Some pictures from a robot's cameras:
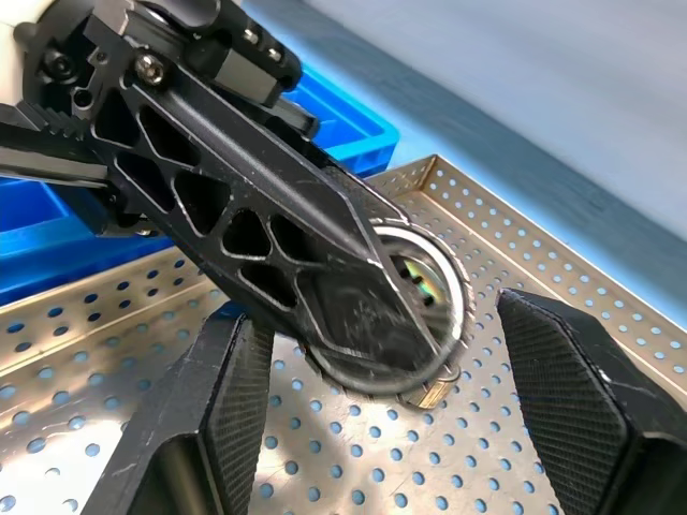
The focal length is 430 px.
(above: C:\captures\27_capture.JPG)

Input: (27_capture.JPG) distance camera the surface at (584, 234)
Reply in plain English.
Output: I'd estimate 0.431m.
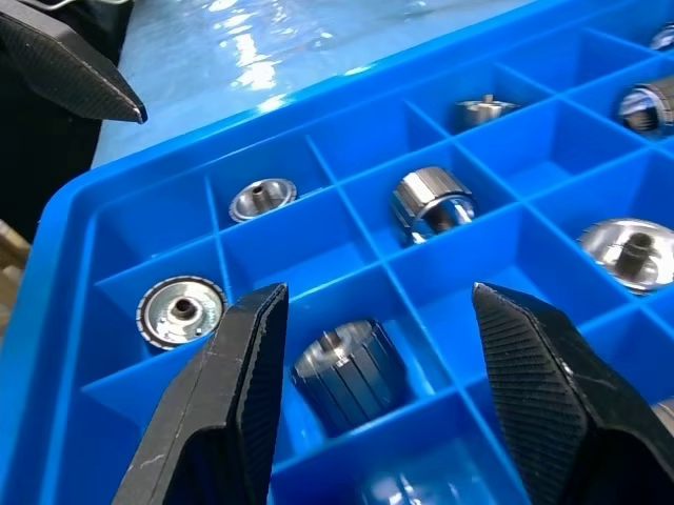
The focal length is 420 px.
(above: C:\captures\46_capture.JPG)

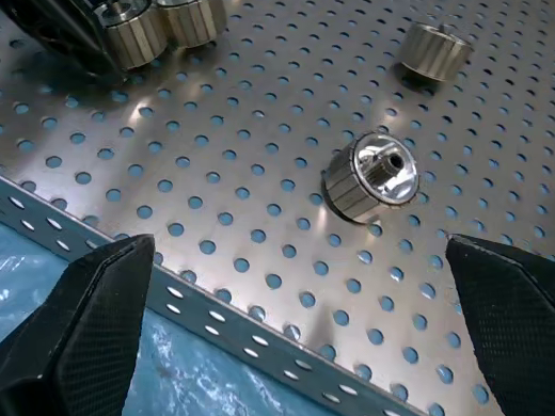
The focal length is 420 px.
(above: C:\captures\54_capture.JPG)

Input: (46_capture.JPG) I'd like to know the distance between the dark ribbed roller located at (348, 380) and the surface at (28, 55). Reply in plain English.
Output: About 0.134m.
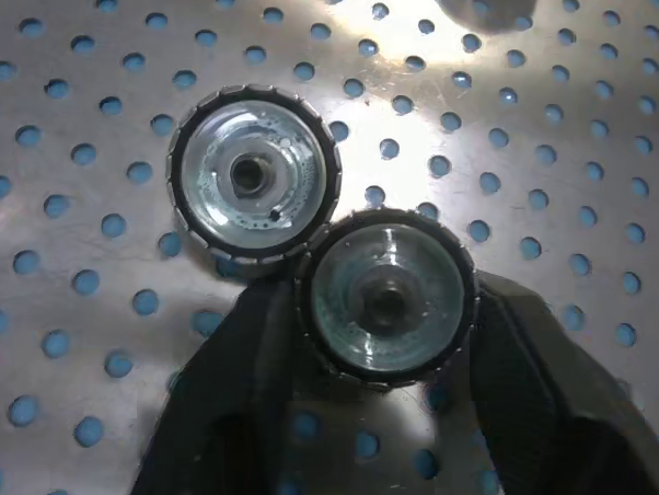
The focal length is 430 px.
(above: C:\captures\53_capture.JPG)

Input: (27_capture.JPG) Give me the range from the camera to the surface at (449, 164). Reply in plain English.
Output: Around 0.375m.
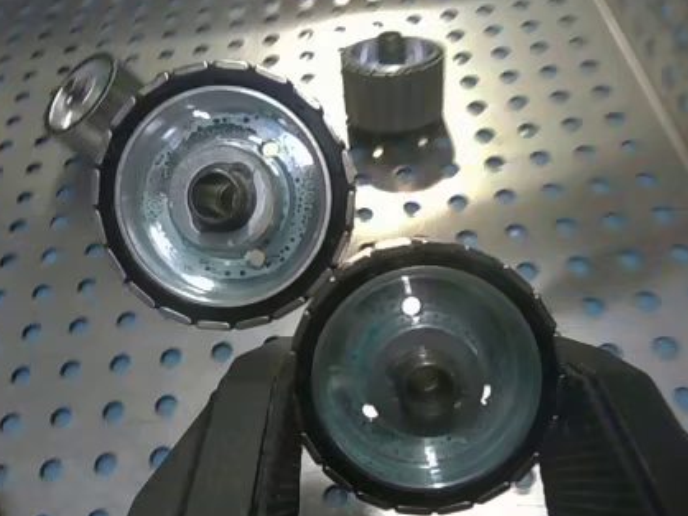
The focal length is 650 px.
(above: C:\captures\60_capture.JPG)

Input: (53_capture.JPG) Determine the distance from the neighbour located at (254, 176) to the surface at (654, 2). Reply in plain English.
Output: That's roughly 0.178m.
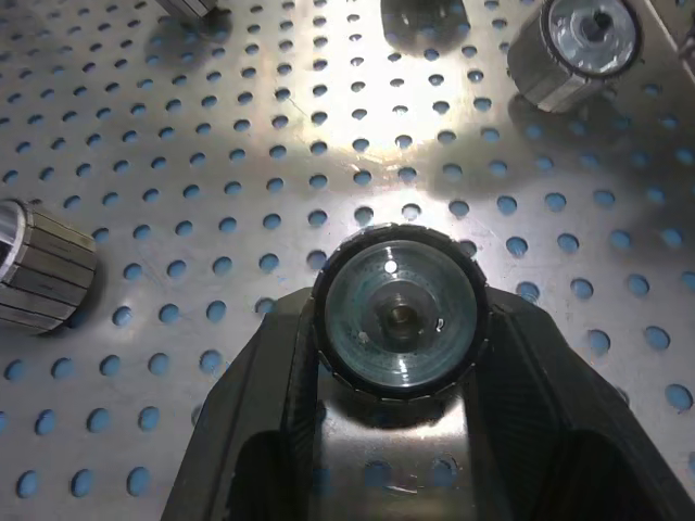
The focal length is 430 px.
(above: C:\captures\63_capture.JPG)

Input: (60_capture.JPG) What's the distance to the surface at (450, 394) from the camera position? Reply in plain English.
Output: About 0.091m.
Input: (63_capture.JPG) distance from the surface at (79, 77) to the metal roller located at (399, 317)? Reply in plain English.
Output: They're about 0.185m apart.
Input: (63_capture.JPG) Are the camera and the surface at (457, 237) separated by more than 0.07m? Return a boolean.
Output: true
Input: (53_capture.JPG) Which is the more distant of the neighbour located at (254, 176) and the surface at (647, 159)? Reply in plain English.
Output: The surface at (647, 159), I'd say.
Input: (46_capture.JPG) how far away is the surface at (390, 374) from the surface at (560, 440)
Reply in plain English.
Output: About 0.071m apart.
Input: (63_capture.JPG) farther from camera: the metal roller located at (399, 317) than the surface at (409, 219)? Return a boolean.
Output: false
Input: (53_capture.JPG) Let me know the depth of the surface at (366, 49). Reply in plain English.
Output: Its depth is about 0.144m.
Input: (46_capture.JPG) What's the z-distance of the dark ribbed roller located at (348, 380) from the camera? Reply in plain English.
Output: 0.131m, roughly.
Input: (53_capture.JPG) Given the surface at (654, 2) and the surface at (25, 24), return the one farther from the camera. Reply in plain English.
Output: The surface at (654, 2) is further away.
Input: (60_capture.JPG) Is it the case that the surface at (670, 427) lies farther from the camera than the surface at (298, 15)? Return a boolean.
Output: false
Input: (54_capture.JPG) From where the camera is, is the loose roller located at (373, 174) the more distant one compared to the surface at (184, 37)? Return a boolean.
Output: false
